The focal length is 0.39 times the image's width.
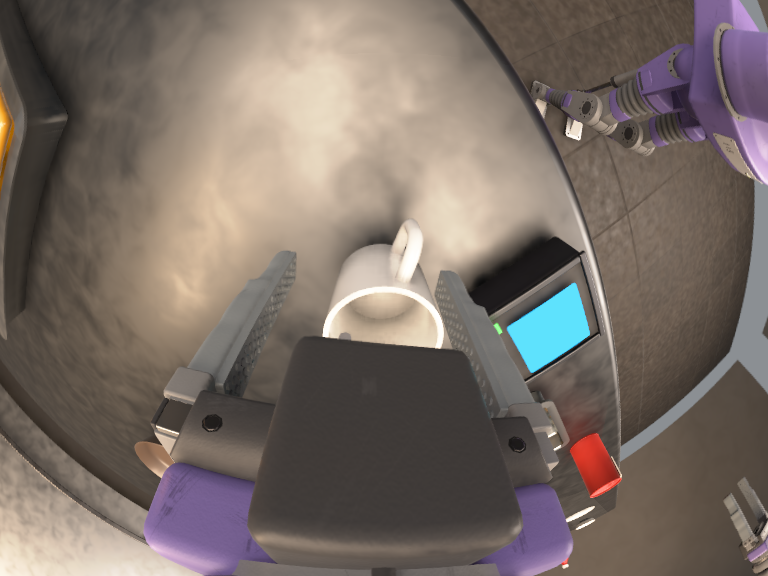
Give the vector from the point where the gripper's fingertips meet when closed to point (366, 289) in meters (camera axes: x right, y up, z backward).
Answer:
(-0.002, -0.009, -0.030)

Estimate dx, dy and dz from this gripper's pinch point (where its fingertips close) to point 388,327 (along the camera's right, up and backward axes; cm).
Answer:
(1.4, -4.8, -13.0)

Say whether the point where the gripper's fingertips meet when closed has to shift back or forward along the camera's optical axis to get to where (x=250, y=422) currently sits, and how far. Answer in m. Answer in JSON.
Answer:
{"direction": "back", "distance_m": 0.114}

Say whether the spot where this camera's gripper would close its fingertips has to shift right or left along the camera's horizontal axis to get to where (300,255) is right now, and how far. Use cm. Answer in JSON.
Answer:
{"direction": "left", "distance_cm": 7.1}

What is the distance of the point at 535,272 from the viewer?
257mm

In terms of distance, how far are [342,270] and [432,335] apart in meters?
0.096

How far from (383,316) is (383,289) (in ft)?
0.383

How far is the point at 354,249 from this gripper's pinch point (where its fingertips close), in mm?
117

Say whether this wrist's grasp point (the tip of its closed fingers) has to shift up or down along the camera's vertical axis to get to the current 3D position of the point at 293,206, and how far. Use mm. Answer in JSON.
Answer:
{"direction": "up", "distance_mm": 66}

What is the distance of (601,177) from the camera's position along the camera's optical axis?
1.062m

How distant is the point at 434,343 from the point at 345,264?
4.15 inches

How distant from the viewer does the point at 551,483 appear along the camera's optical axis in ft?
2.038

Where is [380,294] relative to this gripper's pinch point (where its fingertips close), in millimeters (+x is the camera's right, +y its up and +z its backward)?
(6, -15, -129)

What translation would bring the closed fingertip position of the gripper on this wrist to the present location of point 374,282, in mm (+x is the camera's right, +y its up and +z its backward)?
(3, -4, -36)

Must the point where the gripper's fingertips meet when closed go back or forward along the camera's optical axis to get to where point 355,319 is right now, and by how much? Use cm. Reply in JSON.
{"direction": "forward", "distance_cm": 12.6}

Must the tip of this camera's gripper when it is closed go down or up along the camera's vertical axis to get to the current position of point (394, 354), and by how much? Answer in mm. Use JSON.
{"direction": "down", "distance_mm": 19}

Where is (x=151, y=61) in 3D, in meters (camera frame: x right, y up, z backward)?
(-0.229, 0.223, -0.169)

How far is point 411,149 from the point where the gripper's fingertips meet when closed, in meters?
0.134

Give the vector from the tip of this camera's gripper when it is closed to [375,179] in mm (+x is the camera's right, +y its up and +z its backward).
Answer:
(2, 86, -81)

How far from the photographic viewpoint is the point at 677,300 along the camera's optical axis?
1.437 meters
